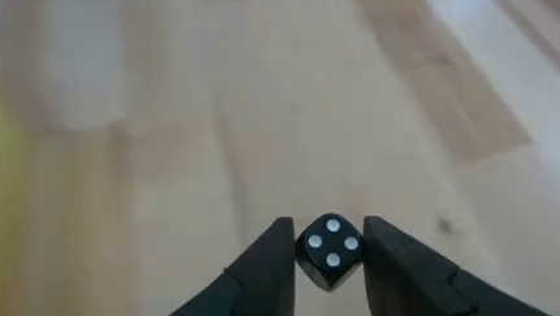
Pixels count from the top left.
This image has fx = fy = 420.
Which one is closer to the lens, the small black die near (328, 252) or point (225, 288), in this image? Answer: point (225, 288)
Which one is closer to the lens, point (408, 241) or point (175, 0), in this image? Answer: point (408, 241)
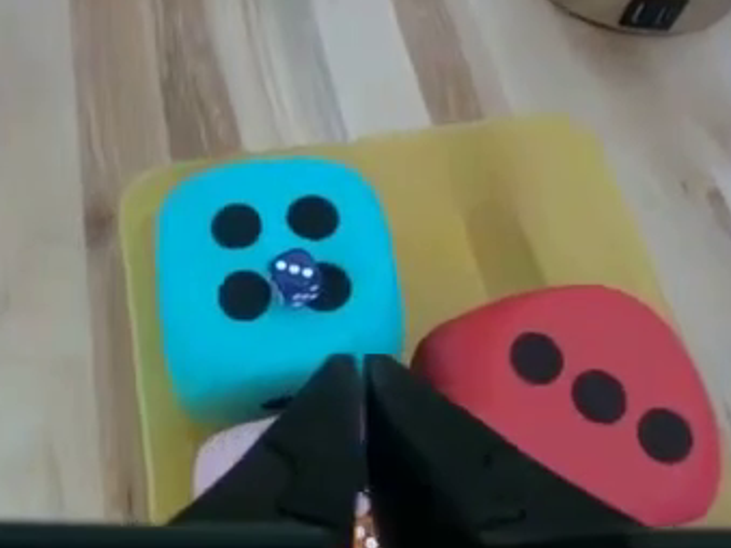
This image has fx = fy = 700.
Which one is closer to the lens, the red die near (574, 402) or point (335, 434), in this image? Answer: point (335, 434)
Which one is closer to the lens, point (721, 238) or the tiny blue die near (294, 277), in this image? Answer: tiny blue die near (294, 277)
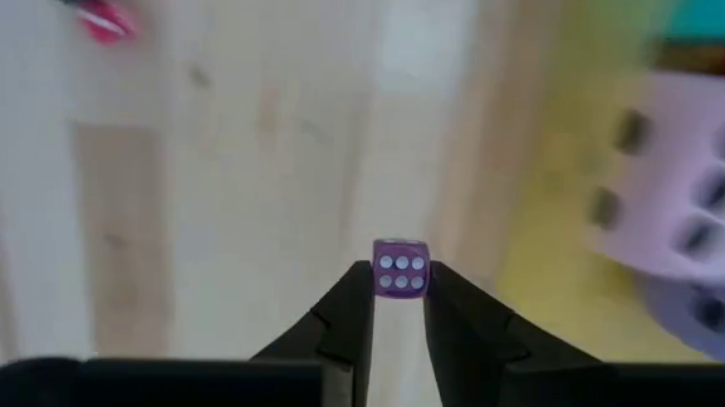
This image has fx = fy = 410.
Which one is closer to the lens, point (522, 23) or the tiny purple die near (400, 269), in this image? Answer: tiny purple die near (400, 269)
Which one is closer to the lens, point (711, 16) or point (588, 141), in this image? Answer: point (588, 141)
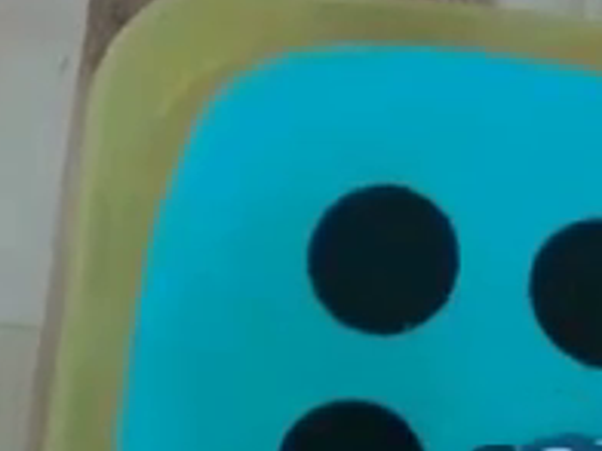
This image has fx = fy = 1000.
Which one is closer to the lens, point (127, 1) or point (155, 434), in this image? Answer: point (155, 434)
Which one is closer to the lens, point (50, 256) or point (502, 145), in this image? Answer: point (502, 145)
